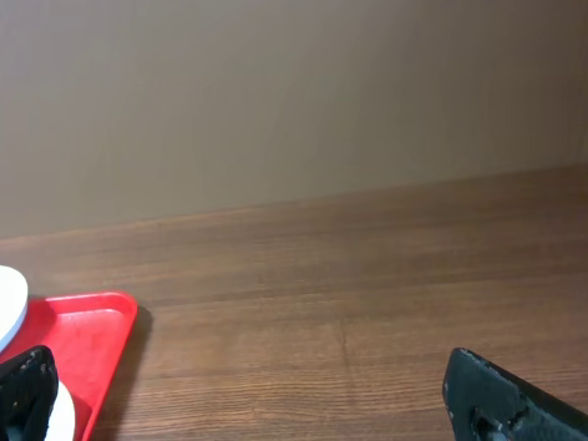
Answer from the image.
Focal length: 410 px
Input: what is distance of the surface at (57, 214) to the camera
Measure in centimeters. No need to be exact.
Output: About 59 centimeters.
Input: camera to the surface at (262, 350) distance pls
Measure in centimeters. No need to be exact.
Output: The camera is 35 centimeters from the surface at (262, 350).
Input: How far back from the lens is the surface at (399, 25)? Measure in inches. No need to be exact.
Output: Depth: 20 inches.
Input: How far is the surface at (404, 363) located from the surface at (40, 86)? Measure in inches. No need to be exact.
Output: Best guess: 21 inches.
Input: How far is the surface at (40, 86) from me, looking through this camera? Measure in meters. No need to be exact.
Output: The camera is 0.50 meters from the surface at (40, 86).
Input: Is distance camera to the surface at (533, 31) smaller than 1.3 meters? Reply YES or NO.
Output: YES.
